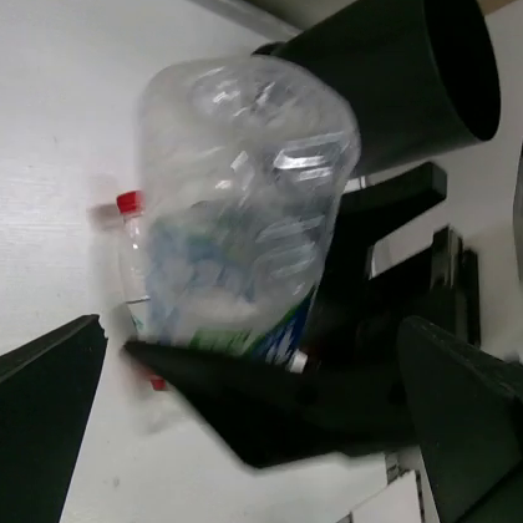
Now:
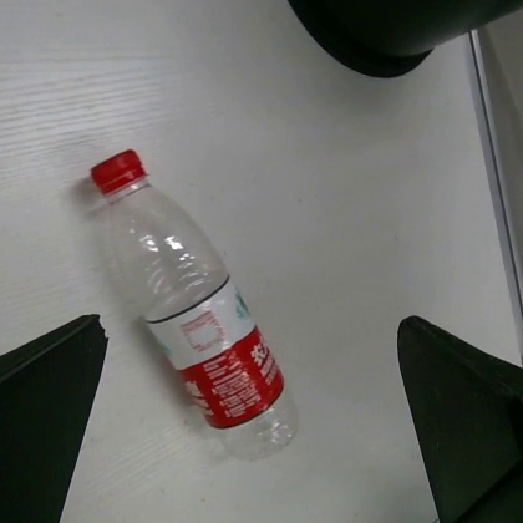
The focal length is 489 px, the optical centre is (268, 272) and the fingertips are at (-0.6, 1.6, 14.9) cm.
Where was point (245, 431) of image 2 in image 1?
[175, 402]
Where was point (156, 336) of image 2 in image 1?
[132, 313]
